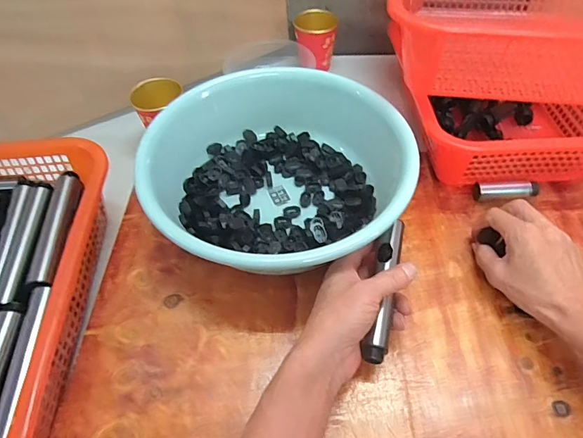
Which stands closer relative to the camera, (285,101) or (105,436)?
(105,436)

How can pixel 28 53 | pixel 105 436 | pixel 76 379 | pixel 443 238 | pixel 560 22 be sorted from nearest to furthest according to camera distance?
pixel 105 436
pixel 76 379
pixel 443 238
pixel 28 53
pixel 560 22

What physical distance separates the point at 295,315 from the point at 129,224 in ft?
0.788

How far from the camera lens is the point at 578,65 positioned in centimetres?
43.9

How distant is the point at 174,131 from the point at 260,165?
117 millimetres

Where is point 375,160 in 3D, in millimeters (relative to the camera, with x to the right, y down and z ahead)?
(108, -75, 527)

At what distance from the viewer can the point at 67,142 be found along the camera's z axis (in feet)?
1.629

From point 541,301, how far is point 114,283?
17.28 inches

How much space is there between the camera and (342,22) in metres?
0.717

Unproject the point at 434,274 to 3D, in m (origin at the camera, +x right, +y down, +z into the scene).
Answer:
(0.161, 0.062, 0.465)

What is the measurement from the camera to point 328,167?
1.802ft

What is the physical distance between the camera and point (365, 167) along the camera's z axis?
0.543 m

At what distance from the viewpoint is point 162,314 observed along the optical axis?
443 millimetres

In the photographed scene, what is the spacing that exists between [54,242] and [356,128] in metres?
0.375

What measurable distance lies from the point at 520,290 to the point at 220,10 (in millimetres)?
573

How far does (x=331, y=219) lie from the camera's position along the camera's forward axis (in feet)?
1.625

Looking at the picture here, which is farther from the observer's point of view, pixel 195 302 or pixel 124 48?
pixel 124 48

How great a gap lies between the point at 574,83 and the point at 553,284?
23.7cm

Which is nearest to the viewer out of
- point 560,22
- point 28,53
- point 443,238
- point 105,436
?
point 105,436

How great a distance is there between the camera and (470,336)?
42.0cm

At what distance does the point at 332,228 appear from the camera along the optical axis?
0.471 m

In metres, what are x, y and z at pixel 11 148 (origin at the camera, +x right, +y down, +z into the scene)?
(-0.338, -0.085, 0.498)

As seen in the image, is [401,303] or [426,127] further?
[426,127]
